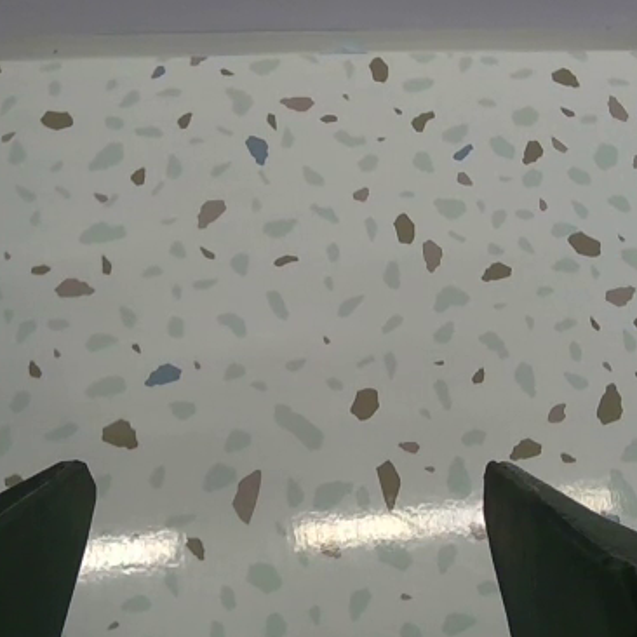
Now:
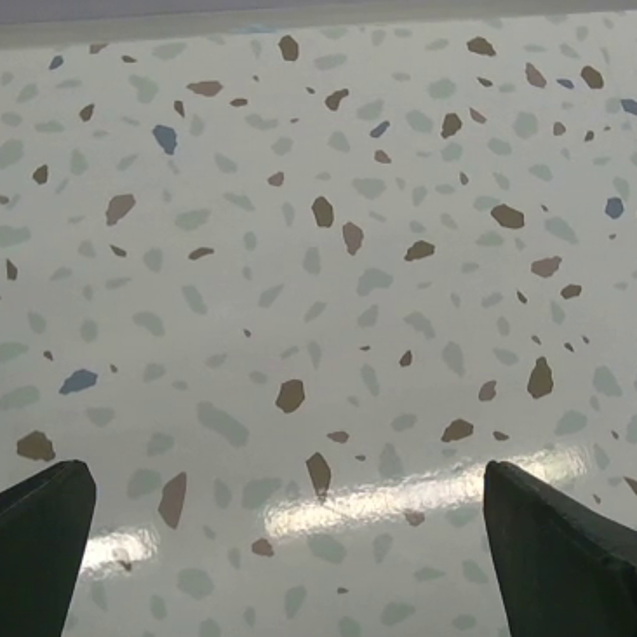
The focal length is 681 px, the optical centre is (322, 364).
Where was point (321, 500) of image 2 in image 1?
[389, 507]
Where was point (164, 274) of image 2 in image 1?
[249, 278]
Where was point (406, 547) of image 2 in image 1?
[470, 560]
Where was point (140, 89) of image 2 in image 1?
[235, 101]
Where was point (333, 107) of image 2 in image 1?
[419, 128]
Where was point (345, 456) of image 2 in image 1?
[415, 467]
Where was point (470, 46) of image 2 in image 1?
[555, 76]
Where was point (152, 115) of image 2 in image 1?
[245, 127]
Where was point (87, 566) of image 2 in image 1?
[162, 553]
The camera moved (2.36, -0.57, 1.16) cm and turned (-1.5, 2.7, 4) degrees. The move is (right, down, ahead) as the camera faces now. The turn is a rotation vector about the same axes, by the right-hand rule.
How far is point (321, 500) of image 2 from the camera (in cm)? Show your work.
Match in image 1: (389, 507)
Lens distortion: small
Corrected for the turn = (389, 507) rotated by (1.5, -2.7, -4) degrees = (366, 484)
Shift in x = 366 - 321 = 45 px
Pixels from centre = 366 - 322 = 44 px
Depth = (focal length * move right - pixels from centre * move ahead) / shift = (681 * 2.36 - 44 * 1.16) / 45 = (1607.16 - 51.04) / 45 = 1556.12 / 45 = 34.6 cm
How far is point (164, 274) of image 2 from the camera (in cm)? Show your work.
Match in image 1: (249, 278)
Lens distortion: small
Corrected for the turn = (249, 278) rotated by (1.5, -2.7, -4) degrees = (210, 266)
Shift in x = 210 - 164 = 46 px
Pixels from centre = 210 - 322 = -112 px
Depth = (focal length * move right - pixels from centre * move ahead) / shift = (681 * 2.36 - (-112) * 1.16) / 46 = (1607.16 - (-129.92)) / 46 = 1737.08 / 46 = 37.8 cm
